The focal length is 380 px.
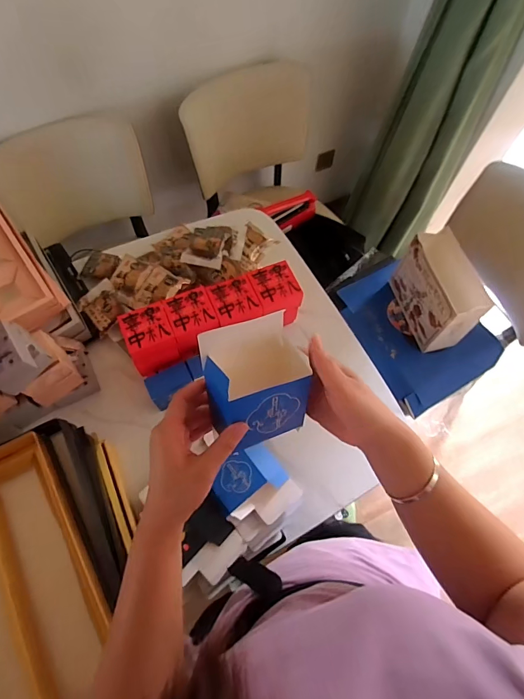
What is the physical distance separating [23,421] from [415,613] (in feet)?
2.401

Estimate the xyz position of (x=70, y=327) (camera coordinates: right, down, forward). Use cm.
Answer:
(-40.6, -4.6, 78.0)

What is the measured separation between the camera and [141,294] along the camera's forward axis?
0.834 metres

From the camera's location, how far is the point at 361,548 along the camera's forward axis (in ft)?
1.950

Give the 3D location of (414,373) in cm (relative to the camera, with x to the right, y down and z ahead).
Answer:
(42.7, 6.8, 111.0)

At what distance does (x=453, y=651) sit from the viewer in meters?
0.241

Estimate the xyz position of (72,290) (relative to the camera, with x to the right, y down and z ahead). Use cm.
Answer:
(-44.6, -13.9, 86.8)

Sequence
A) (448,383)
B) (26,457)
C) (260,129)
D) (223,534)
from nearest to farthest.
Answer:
1. (26,457)
2. (223,534)
3. (448,383)
4. (260,129)

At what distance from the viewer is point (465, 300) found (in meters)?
1.018

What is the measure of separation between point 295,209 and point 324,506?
96.3 cm

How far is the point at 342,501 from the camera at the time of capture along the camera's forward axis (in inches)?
29.05

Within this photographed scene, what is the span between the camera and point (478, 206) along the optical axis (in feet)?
3.662

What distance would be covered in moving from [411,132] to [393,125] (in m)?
0.071

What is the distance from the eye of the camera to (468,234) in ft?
3.844

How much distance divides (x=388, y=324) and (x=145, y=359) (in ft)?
2.501

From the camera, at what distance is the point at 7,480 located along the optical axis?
0.585 m

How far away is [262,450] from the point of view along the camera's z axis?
71.9 centimetres

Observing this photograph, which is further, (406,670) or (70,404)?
(70,404)

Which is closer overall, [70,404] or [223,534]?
[223,534]

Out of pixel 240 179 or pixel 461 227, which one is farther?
pixel 240 179

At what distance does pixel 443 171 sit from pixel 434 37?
40.6 centimetres

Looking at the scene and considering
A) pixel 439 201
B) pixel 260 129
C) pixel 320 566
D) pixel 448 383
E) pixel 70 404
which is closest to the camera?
pixel 320 566

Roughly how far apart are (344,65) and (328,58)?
2.56 inches
